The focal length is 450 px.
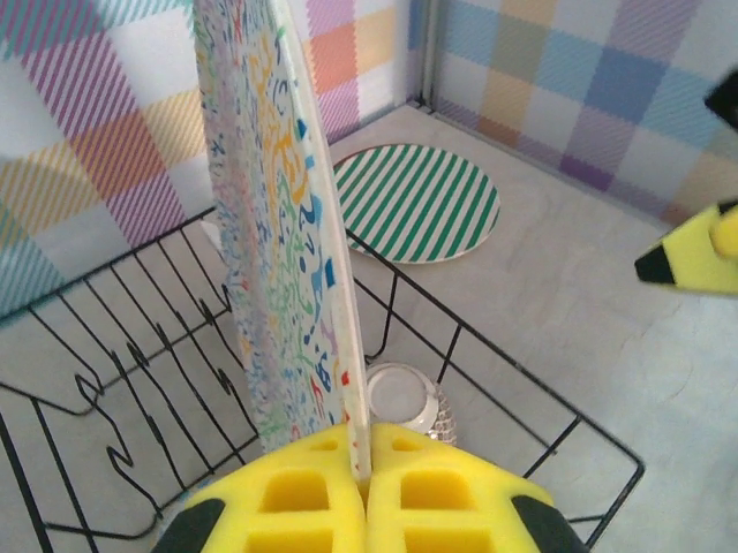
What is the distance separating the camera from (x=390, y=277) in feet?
1.869

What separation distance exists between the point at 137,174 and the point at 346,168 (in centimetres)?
29.3

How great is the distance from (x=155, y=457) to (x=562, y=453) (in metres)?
0.387

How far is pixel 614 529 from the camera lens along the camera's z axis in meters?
0.383

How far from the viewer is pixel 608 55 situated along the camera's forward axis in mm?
629

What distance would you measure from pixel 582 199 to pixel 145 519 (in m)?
0.663

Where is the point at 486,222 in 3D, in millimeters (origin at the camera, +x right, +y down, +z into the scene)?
(167, -75, 611)

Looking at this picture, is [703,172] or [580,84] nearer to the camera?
[703,172]

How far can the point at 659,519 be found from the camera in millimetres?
388

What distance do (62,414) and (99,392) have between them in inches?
1.57

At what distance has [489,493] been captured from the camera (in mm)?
64

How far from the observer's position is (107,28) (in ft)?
1.523

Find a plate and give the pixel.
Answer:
(271, 229)

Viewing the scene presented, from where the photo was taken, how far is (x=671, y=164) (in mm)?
644

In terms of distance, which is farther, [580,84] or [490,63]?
[490,63]

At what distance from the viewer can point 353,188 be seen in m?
0.670

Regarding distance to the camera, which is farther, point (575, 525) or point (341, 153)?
point (341, 153)

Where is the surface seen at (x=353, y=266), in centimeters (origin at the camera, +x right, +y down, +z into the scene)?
(-1.2, -1.5, 58.3)
